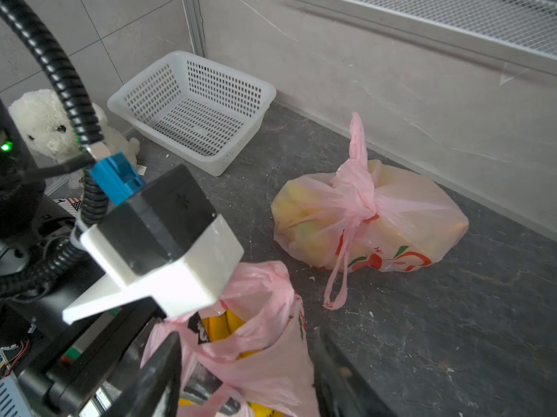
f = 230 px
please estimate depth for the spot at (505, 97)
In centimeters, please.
about 44.1 centimeters
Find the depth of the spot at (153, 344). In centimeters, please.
about 11.2 centimeters
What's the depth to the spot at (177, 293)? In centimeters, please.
about 7.9 centimeters
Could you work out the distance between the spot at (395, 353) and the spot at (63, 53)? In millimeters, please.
about 505 millimeters
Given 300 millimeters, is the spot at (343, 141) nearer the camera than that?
no
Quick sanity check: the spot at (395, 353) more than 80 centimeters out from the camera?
no
